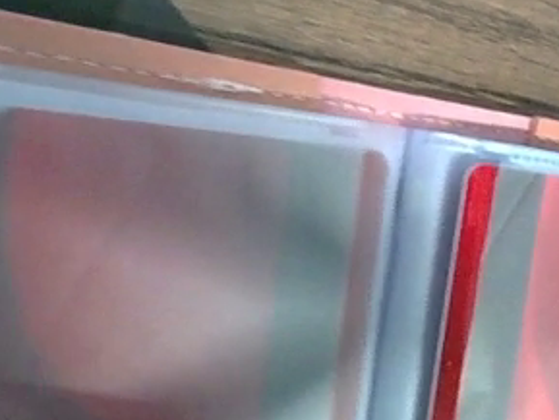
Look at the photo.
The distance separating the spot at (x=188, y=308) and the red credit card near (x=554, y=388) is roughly 70 mm.
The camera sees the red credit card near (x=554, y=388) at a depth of 127 mm.
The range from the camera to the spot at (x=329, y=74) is 111 mm.
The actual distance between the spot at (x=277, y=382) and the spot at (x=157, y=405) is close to 17 mm.
